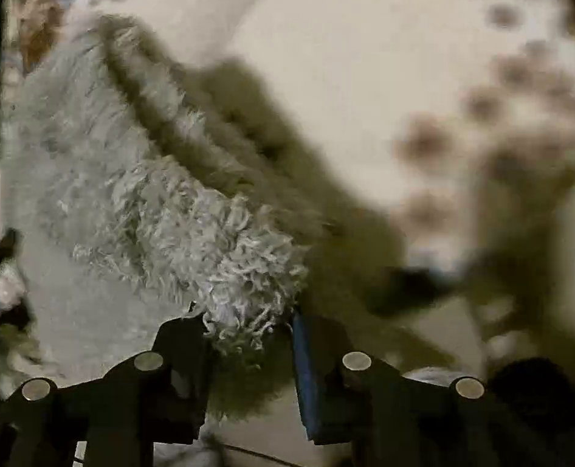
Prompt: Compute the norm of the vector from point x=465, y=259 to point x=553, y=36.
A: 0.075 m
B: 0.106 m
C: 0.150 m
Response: B

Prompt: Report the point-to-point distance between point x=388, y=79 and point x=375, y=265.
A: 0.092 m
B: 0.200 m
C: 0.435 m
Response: A

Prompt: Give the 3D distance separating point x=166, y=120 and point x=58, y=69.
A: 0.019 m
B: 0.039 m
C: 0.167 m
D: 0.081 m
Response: D

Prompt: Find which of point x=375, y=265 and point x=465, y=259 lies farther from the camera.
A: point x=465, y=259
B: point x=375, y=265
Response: B

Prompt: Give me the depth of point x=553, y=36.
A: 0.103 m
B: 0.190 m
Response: A

